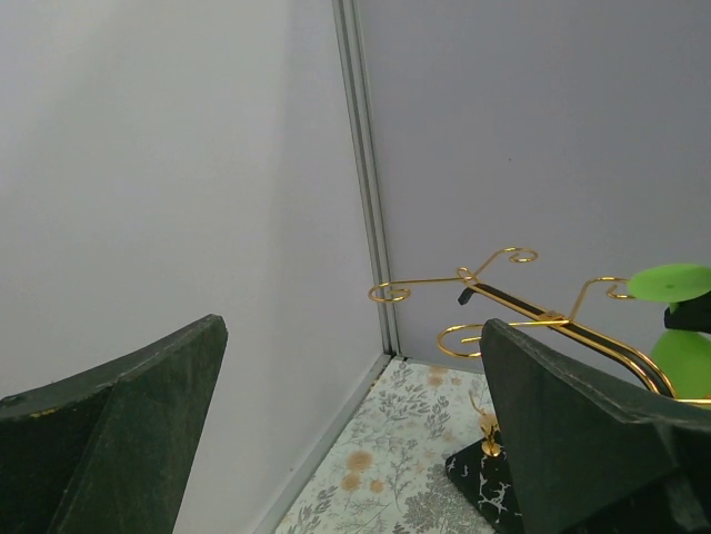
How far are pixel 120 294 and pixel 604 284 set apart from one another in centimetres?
71.3

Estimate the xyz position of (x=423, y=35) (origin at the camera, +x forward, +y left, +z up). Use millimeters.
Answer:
(681, -104, 378)

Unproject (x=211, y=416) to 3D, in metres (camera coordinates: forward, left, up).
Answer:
(0.509, 0.173, -0.170)

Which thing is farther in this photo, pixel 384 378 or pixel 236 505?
pixel 384 378

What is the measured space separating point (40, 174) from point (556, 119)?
0.652 m

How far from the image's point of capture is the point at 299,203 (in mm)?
646

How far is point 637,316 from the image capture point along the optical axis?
0.717 meters

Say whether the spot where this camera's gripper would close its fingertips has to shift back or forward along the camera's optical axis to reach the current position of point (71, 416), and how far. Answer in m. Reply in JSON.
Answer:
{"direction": "back", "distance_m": 0.079}

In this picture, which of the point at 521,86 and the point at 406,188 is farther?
the point at 406,188

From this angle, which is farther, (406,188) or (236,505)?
(406,188)

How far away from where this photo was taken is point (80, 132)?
368mm

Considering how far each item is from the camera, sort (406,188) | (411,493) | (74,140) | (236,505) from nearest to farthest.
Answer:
(74,140)
(236,505)
(411,493)
(406,188)

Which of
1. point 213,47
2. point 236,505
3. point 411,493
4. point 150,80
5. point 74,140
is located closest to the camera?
point 74,140

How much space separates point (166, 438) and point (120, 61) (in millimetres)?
415

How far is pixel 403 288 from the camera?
2.931ft

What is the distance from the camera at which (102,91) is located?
385 millimetres

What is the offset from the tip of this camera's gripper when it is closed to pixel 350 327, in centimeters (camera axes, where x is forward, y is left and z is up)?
(66.1, 1.1, -8.3)

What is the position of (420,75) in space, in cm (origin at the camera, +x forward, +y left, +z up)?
(70.7, -10.3, 32.6)

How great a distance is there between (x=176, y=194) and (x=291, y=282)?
227 millimetres

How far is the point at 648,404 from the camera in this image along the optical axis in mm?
76

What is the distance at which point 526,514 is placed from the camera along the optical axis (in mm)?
110

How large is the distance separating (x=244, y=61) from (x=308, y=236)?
255 mm

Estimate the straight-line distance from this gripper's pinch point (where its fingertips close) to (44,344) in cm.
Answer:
31.9

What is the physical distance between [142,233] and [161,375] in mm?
364

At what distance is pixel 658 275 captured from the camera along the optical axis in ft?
1.497

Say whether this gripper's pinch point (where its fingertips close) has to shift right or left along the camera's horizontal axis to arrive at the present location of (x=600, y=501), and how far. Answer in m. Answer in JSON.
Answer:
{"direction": "right", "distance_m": 0.047}

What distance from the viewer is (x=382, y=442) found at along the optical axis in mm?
688
